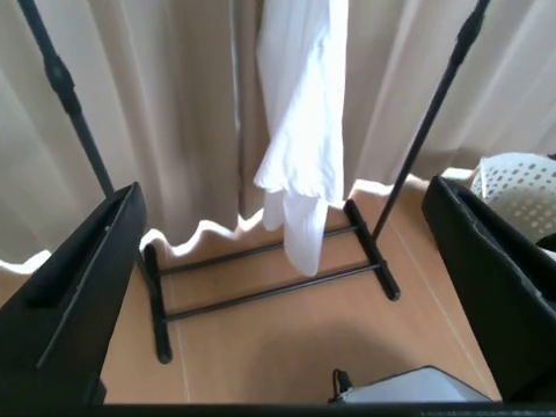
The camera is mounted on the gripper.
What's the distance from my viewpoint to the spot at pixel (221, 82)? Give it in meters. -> 0.890 meters
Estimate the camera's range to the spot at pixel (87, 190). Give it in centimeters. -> 104.2 centimeters
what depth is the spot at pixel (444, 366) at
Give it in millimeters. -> 1156 millimeters
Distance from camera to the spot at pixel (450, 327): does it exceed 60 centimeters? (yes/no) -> yes
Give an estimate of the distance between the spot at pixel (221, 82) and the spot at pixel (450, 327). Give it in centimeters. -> 101.6 centimeters
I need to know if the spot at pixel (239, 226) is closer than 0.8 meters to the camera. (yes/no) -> no
